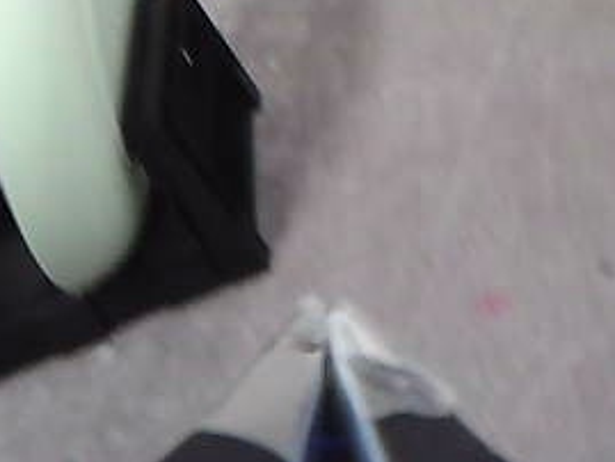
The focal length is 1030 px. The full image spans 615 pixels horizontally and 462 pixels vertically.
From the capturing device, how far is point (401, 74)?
43.9 cm

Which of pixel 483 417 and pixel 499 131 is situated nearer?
pixel 483 417

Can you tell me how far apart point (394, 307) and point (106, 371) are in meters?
0.121

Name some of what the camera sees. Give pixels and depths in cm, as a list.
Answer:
- sage-green plate [44, 17]: 30.8 cm

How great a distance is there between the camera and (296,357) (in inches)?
4.50

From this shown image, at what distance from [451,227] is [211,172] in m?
0.091

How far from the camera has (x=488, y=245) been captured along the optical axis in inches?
13.73

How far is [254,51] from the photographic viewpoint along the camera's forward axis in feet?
1.679

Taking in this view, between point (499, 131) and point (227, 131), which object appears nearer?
point (499, 131)

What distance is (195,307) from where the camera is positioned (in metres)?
0.403

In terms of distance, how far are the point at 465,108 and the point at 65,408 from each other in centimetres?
19.2

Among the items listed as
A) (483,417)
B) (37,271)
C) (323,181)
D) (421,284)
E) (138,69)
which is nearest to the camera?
(483,417)

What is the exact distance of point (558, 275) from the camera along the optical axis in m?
0.326

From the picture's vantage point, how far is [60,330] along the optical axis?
1.353 feet

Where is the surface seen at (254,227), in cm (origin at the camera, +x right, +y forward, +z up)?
(-2.1, 41.0, 0.1)

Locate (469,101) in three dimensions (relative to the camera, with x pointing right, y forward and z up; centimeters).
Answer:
(6.4, 40.4, 5.1)

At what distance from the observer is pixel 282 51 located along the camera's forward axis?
0.499 meters

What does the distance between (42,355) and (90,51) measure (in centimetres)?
14.7
